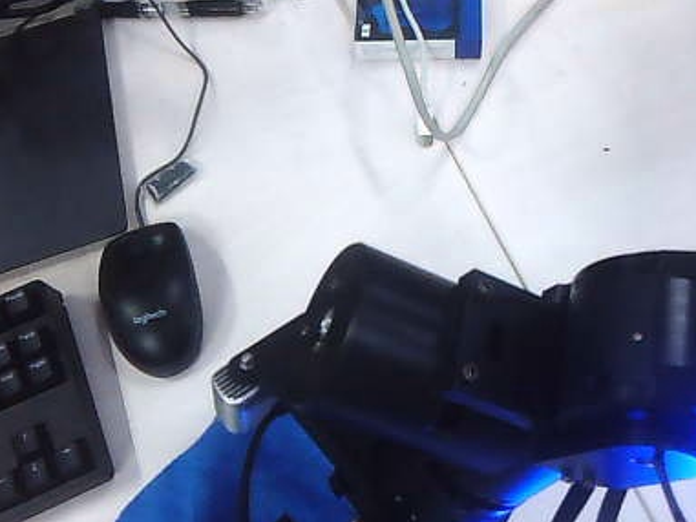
<question>Estimate how far point (73, 435) lies from point (362, 121) in the physical scene.</question>
<answer>~29.4 centimetres</answer>
<question>How much distance lies between point (46, 362) and point (565, 311), point to point?</question>
<answer>Approximately 35.2 centimetres.</answer>
<question>Report the depth value at point (41, 210).</question>
<answer>Somewhere near 60.3 centimetres.</answer>
<question>Is point (565, 311) located more distant from the camera compared to point (73, 435)? True or false?</question>
<answer>false</answer>
